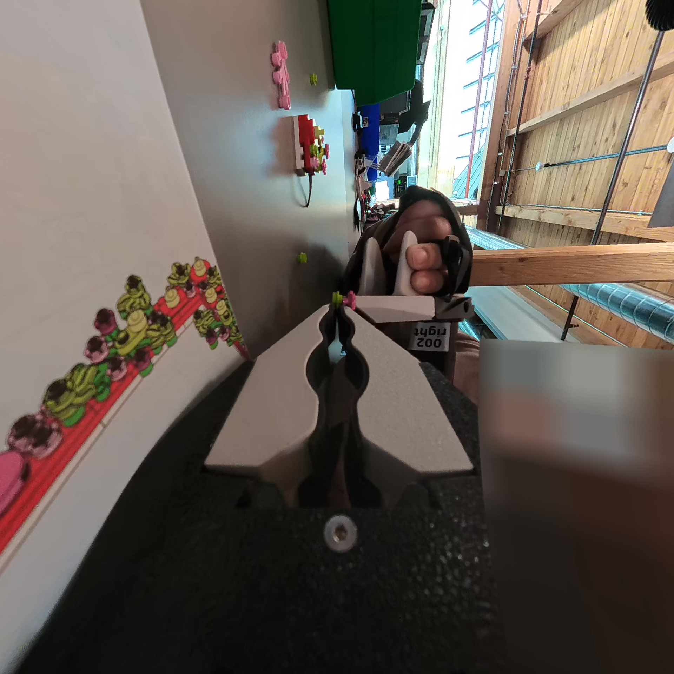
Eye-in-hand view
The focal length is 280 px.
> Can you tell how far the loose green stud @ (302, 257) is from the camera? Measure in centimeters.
19.7 cm
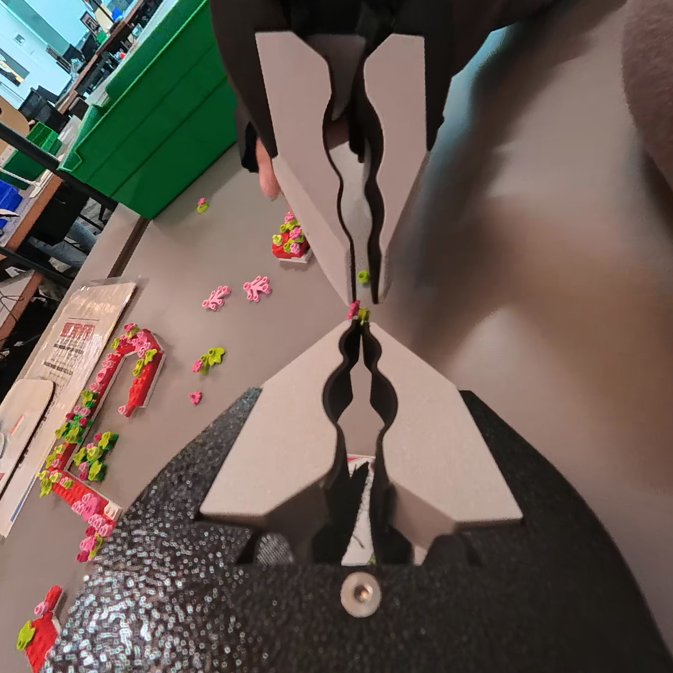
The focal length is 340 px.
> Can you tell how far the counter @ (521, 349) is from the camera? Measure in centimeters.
14.1 cm
